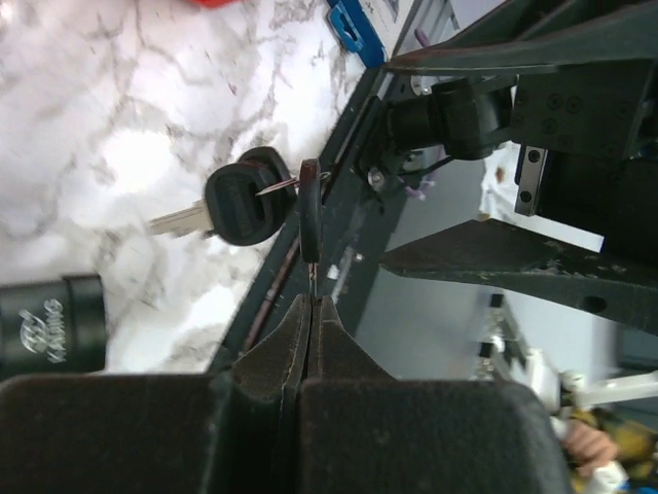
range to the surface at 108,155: 25.2 cm
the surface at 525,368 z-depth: 95.3 cm
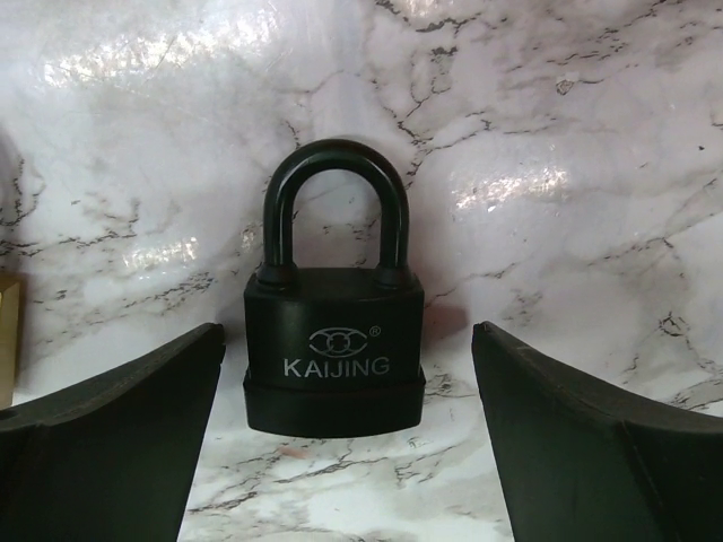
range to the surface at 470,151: 13.3 cm
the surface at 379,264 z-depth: 13.6 cm
